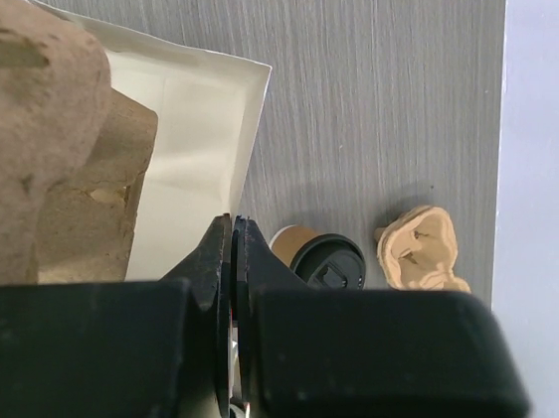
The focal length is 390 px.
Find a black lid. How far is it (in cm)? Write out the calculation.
Position in the image: (329, 261)
Opposite edges: (294, 259), (364, 263)
Apparent size = sqrt((364 - 294)**2 + (263 - 259)**2) = 70 px
Physical size ~ 7.4 cm
Distance = focal length * physical size / apparent size = 390 * 7.4 / 70 = 41.2 cm
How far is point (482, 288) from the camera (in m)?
0.614
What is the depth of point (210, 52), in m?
0.376
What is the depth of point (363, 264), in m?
0.403
